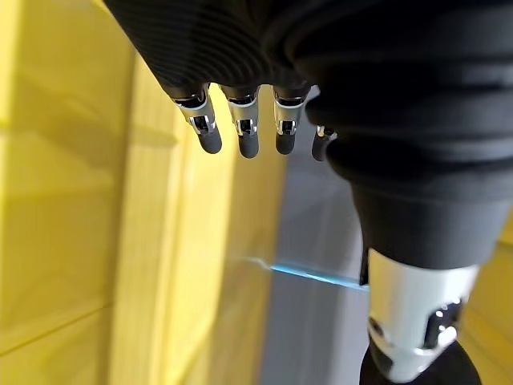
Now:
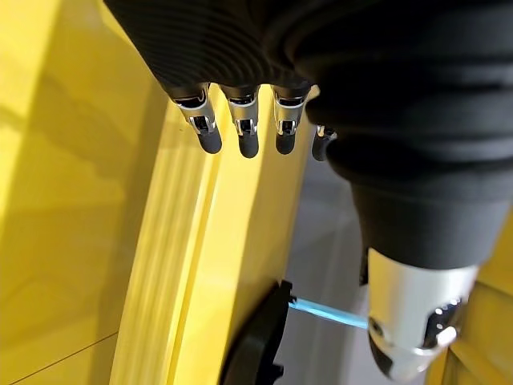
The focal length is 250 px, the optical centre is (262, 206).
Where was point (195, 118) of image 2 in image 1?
on the gripper
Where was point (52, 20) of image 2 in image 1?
out of view
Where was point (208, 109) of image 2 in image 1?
on the gripper
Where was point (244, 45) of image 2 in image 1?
on the gripper
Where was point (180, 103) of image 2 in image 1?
on the gripper
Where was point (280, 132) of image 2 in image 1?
on the gripper
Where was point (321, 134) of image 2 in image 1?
on the gripper
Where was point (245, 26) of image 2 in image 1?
on the gripper
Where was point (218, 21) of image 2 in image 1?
on the gripper
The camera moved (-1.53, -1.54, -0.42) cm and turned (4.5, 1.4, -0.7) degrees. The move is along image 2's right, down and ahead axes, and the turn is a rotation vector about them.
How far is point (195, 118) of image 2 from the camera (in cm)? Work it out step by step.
Same point in image 1: it moves with the camera, so can't triangulate
Depth ≈ 13.2 cm
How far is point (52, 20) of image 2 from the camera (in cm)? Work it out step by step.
Same point in image 1: out of view, so can't triangulate
Depth ≈ 25.1 cm
